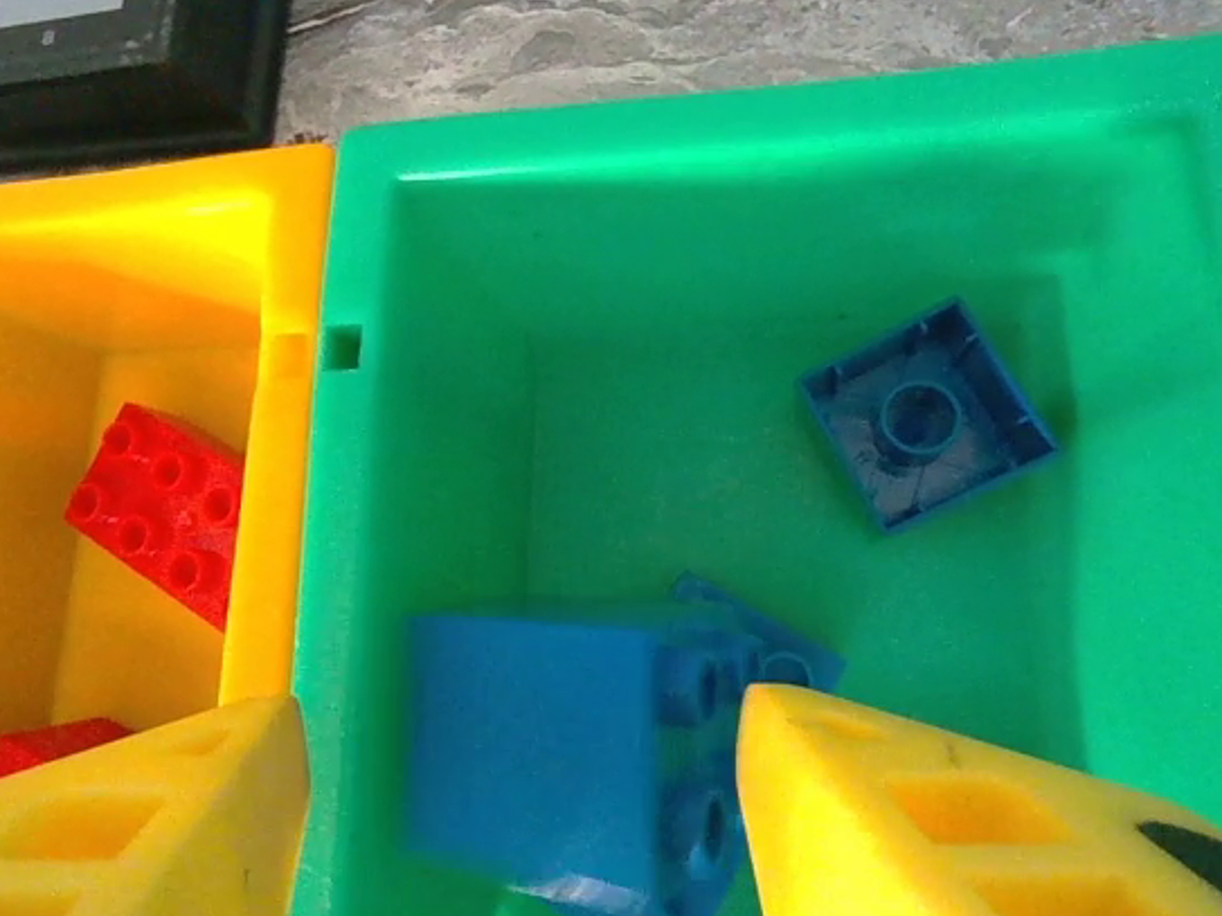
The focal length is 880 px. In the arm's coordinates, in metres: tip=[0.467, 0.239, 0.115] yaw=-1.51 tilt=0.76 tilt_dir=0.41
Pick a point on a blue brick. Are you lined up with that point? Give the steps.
Blue brick: at (565, 761)
Where the gripper would land if lowered vertically: (580, 715)
Offset right in the image ≈ -0.001 m
Offset up in the image ≈ -0.006 m
Image right, in the arm's axes = (cos(yaw), sin(yaw)) = (cos(-1.51), sin(-1.51)) = (0.061, -0.998)
Image up, in the arm's axes = (-sin(yaw), cos(yaw)) = (0.998, 0.061)
Move = offset right × image right + offset up × image up = -0.001 × (0.061, -0.998) + (-0.006) × (0.998, 0.061) = (-0.006, 0.001) m
Target = tip + move = (0.467, 0.239) + (-0.006, 0.001) = (0.461, 0.240) m
Length of the move = √((-0.006)² + 0.001²) = 0.006 m
Lined up (within 0.02 m)? 0.006 < 0.02, so yes
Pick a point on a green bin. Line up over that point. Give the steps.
Green bin: at (464, 244)
Where the gripper would land if lowered vertically: (580, 715)
Offset right in the image ≈ -0.018 m
Offset up in the image ≈ 0.073 m
Image right, in the arm's axes = (cos(yaw), sin(yaw)) = (cos(-1.51), sin(-1.51)) = (0.061, -0.998)
Image up, in the arm's axes = (-sin(yaw), cos(yaw)) = (0.998, 0.061)
Move = offset right × image right + offset up × image up = -0.018 × (0.061, -0.998) + 0.073 × (0.998, 0.061) = (0.072, 0.022) m
Target = tip + move = (0.467, 0.239) + (0.072, 0.022) = (0.539, 0.261) m
Length of the move = √(0.072² + 0.022²) = 0.075 m
Lined up already (within 0.02 m)? 0.075 ≥ 0.02, so no
